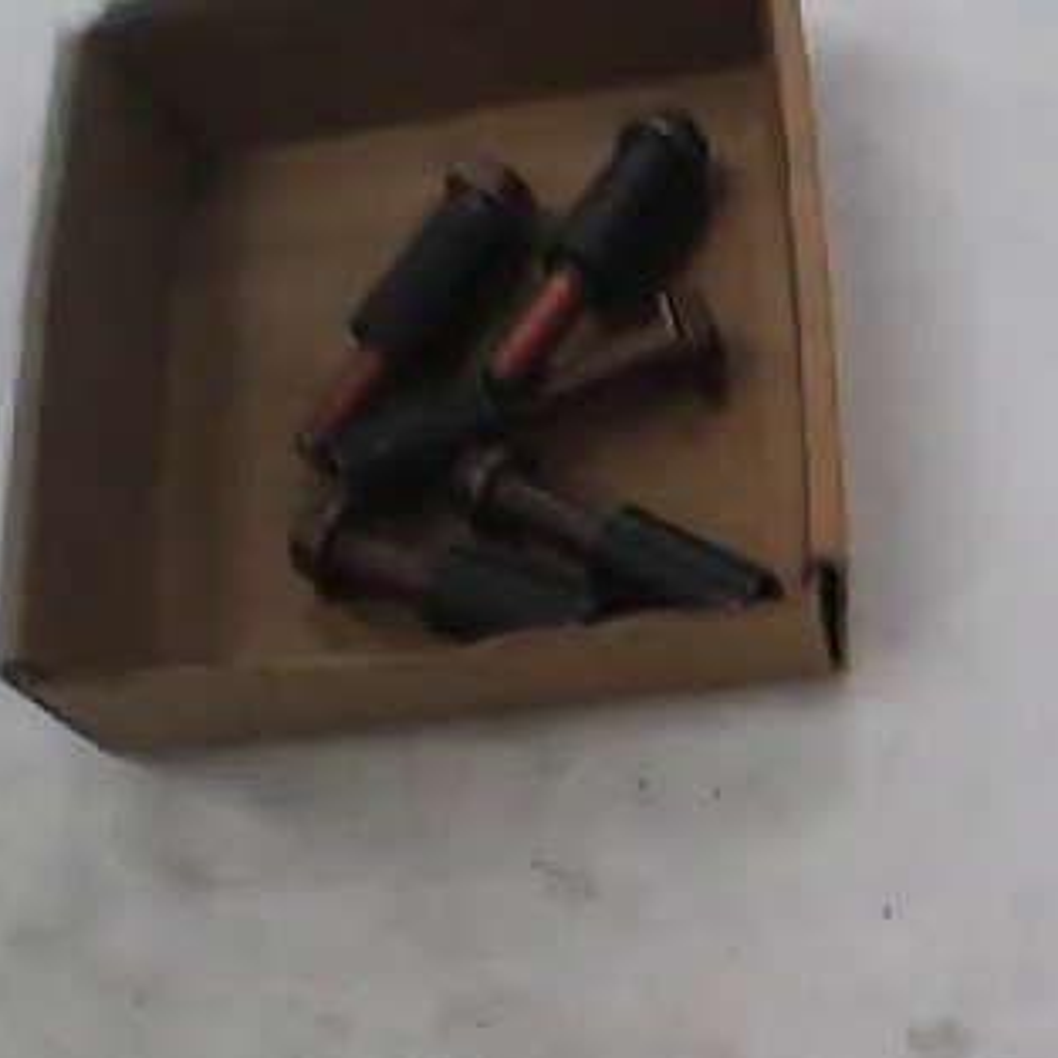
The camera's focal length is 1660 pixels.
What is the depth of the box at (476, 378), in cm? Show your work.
Real size ≈ 15.6 cm
Opposite edges: (18, 378), (836, 378)
Size in the image = 836 − 18 = 818 px
Depth = focal length × real size / size in the image = 1660 × 15.6 / 818 = 31.7 cm
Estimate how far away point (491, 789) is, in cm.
31.9
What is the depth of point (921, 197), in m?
0.350
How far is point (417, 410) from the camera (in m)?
0.328
